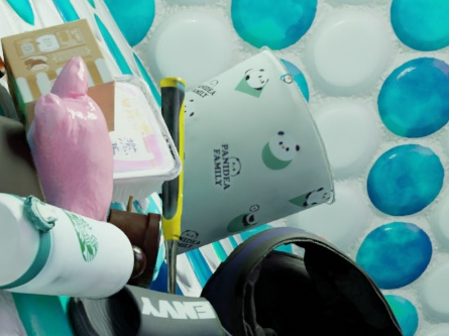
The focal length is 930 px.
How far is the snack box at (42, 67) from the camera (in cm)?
94.1
